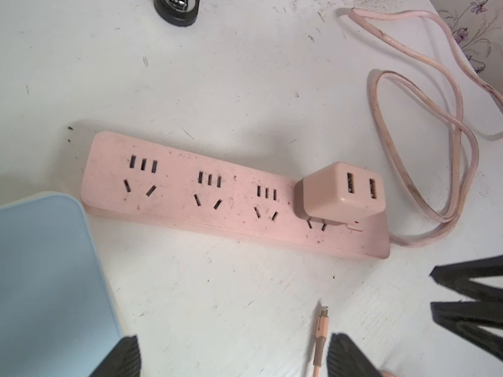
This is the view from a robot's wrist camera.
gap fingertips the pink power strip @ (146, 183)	4 inches
